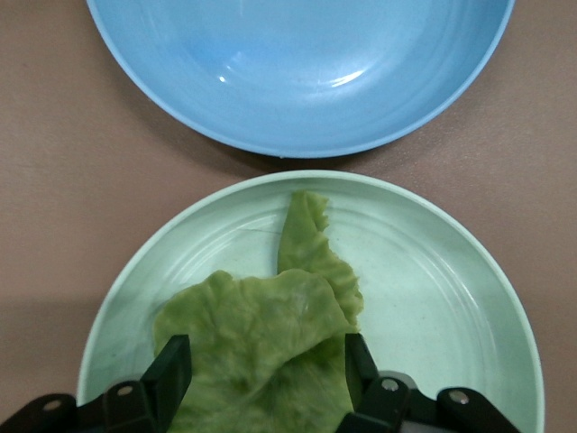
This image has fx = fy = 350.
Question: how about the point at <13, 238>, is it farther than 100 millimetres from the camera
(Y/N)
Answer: Y

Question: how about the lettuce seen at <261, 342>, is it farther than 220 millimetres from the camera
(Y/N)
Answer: N

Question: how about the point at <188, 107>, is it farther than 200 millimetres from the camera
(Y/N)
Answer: N

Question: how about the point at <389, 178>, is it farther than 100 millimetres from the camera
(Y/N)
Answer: Y

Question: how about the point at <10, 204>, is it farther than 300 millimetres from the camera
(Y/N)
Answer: N

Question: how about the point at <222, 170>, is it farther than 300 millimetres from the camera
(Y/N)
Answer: N

